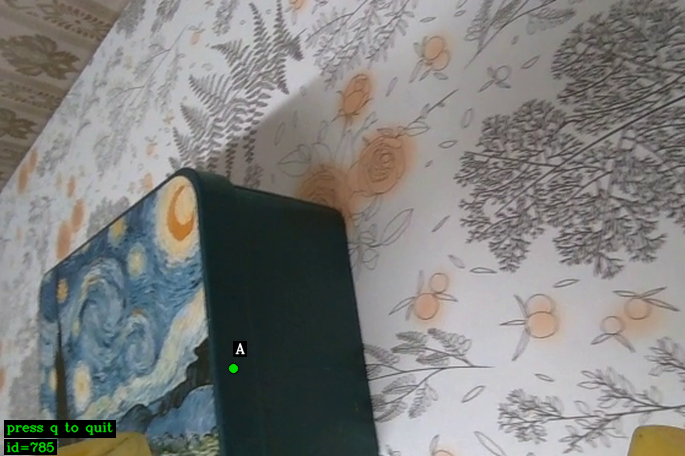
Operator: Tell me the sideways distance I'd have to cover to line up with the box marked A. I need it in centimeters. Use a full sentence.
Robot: To be in line with the box marked A, the fingertips should slide 5.0 cm to the left.
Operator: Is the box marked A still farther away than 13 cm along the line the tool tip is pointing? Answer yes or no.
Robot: no
